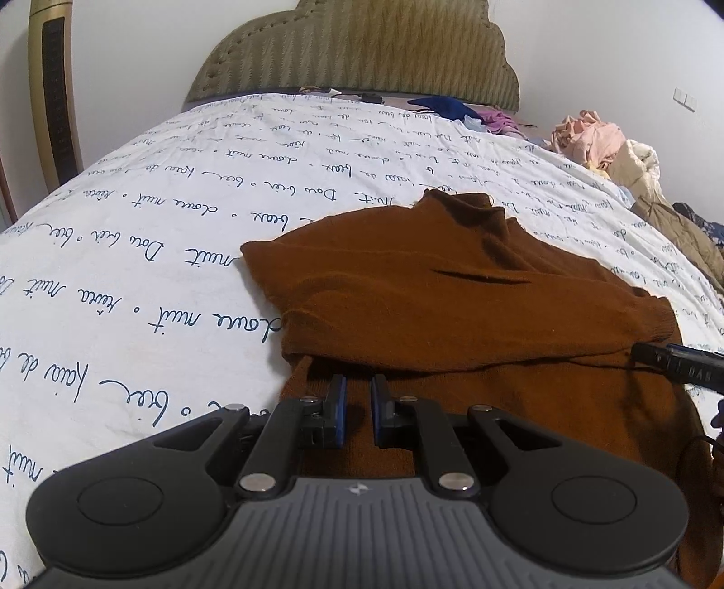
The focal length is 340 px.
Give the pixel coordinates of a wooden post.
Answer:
(50, 86)

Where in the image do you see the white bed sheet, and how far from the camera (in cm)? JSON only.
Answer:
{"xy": [136, 254], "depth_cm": 23.2}

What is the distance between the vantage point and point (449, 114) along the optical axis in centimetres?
106.7

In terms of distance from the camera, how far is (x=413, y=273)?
0.870ft

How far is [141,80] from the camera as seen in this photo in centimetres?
76.1

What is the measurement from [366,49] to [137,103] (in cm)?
91.8

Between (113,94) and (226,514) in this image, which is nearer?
(226,514)

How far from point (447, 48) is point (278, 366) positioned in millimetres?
1803

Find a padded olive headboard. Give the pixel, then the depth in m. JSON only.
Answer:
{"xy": [358, 50], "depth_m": 1.111}

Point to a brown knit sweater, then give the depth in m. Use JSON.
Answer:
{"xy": [453, 290], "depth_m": 0.258}

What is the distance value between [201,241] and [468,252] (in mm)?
243

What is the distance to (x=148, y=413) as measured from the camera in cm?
15.1

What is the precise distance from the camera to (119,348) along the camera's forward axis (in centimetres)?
17.4

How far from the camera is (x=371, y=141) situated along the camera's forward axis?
1.670 feet

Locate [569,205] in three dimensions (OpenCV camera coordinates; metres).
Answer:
(0.378, -0.169, 0.500)

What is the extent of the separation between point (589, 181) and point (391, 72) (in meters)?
1.060

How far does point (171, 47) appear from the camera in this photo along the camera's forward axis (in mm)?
747

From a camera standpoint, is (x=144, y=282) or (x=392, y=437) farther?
(x=144, y=282)

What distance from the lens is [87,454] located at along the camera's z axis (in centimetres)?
12.3

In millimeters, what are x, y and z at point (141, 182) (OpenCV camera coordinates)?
(-234, -127, 297)

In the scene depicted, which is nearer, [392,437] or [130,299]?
[392,437]
